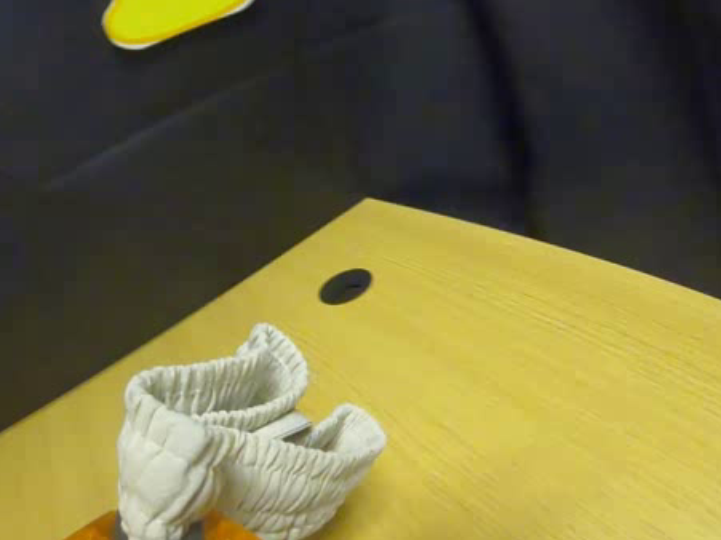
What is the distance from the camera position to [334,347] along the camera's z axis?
41.5 cm

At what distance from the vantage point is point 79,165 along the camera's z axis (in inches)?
15.88

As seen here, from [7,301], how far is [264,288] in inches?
10.65

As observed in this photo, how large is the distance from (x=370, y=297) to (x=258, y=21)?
32.9cm

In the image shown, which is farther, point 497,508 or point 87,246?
point 87,246

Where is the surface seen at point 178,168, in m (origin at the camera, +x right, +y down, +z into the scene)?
(-0.174, -0.116, 0.472)

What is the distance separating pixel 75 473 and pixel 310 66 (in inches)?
20.75

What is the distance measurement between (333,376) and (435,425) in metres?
0.103

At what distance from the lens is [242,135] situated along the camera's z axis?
0.506m

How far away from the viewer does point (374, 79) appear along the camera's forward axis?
1.945ft

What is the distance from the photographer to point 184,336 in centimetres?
51.1

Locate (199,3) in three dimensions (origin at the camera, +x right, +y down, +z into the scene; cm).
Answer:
(-12.7, -29.4, 41.8)

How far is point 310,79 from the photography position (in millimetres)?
535

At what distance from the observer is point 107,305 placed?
1.567ft

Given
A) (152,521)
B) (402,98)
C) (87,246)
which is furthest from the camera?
(402,98)

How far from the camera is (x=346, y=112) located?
1.918ft

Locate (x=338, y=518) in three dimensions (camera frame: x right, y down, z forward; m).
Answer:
(-0.001, 0.161, 0.270)

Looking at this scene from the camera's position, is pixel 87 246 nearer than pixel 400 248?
Yes

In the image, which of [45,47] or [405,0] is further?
[405,0]

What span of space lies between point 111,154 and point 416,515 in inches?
16.34

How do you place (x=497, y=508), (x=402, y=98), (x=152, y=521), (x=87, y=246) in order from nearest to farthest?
(x=152, y=521)
(x=497, y=508)
(x=87, y=246)
(x=402, y=98)

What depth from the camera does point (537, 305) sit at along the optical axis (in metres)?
0.375

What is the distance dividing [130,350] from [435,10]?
61.2cm
